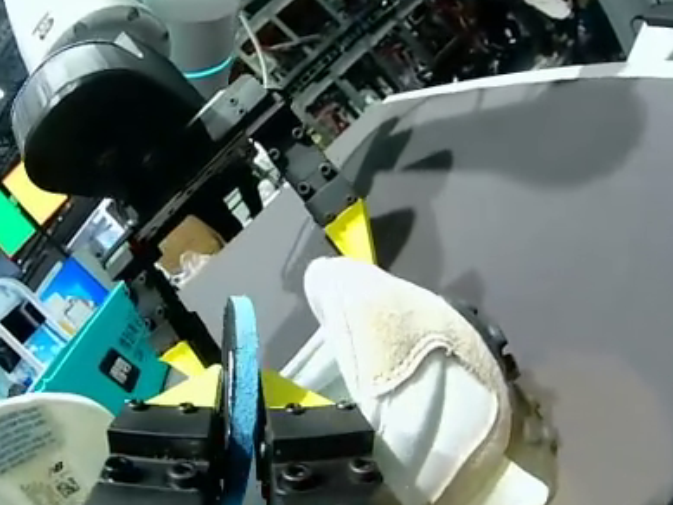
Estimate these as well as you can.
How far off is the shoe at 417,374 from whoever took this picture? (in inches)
Roughly 3.5 in.
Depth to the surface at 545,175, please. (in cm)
Close to 23.8 cm.
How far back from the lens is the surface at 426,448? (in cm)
Somewhere near 8.6 cm.
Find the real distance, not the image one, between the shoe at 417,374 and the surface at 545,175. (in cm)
About 22.1 cm apart.
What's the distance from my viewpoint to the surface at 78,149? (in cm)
Approximately 11.3 cm.
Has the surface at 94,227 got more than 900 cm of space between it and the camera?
No.
